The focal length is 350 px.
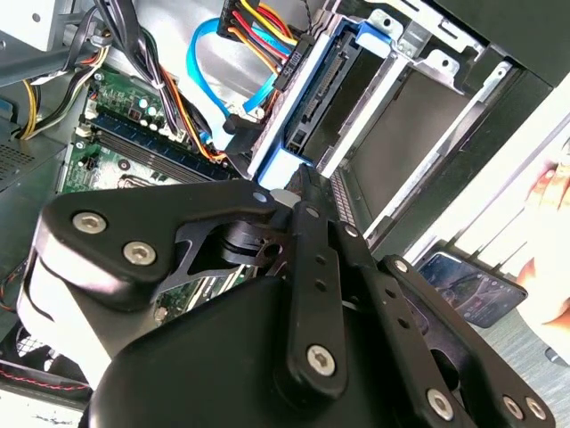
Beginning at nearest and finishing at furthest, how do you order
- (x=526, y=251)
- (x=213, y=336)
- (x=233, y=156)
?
1. (x=213, y=336)
2. (x=233, y=156)
3. (x=526, y=251)

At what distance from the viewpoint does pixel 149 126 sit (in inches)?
12.74

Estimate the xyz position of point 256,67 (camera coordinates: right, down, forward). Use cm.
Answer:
(-2.5, -13.1, 31.9)

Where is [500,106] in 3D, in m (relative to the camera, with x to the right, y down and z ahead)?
(0.103, -0.050, 0.167)

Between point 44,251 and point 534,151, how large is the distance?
0.43 metres

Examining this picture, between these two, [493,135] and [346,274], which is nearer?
[346,274]

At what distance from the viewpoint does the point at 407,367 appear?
71 mm

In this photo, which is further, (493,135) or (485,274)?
(485,274)

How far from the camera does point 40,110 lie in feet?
1.08

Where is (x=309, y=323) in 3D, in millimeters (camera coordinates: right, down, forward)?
(5, 22, 71)

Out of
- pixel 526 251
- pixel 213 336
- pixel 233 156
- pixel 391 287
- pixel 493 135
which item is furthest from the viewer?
pixel 526 251

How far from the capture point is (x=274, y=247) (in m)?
0.11

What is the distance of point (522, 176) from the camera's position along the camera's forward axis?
1.236 feet

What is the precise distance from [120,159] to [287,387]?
1.115 feet

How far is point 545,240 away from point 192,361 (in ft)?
1.49

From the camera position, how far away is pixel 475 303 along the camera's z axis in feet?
1.50

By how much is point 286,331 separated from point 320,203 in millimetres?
72

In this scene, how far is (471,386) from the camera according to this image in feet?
0.29

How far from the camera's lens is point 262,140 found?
8.32 inches

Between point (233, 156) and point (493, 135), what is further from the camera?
point (233, 156)

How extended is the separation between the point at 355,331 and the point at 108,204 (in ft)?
0.21

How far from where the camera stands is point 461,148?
0.18m

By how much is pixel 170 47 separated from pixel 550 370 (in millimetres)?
2411
